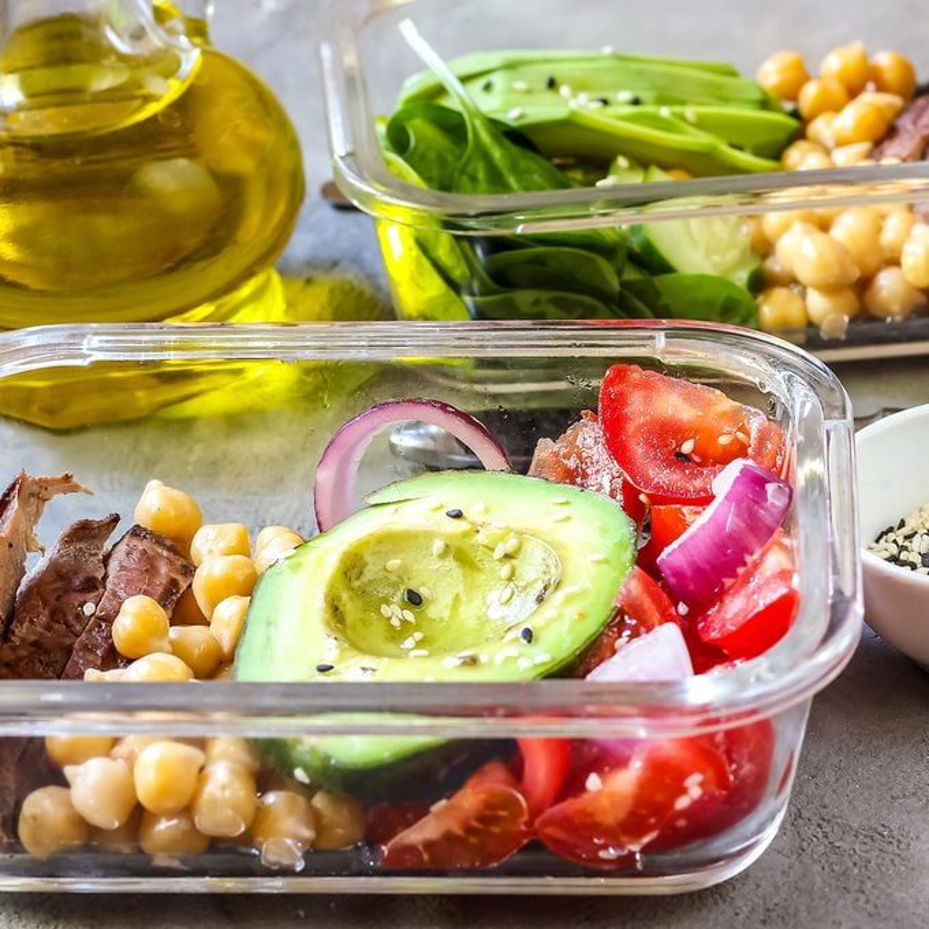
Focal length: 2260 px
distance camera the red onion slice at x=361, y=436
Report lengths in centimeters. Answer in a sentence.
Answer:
The depth of the red onion slice at x=361, y=436 is 45.4 centimetres.
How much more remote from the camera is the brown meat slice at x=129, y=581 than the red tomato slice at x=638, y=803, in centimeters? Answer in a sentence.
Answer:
Compared with the red tomato slice at x=638, y=803, the brown meat slice at x=129, y=581 is farther from the lens by 6.2 centimetres.
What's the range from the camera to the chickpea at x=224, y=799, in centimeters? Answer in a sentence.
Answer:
The camera sees the chickpea at x=224, y=799 at a depth of 37.0 centimetres.
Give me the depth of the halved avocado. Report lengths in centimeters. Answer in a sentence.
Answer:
Seen from the camera, the halved avocado lies at a depth of 40.4 centimetres.
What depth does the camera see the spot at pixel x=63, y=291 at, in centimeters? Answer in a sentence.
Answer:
The camera is separated from the spot at pixel x=63, y=291 by 51.4 centimetres.
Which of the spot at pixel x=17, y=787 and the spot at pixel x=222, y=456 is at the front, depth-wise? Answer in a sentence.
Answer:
Comparing the spot at pixel x=17, y=787 and the spot at pixel x=222, y=456, the smaller distance from the camera belongs to the spot at pixel x=17, y=787.
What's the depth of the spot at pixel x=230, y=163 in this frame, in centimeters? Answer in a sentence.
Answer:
The distance from the camera to the spot at pixel x=230, y=163 is 52.8 centimetres.
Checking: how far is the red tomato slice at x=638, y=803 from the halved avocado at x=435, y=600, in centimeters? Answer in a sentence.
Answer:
From the red tomato slice at x=638, y=803 to the halved avocado at x=435, y=600 it is 6.0 centimetres.
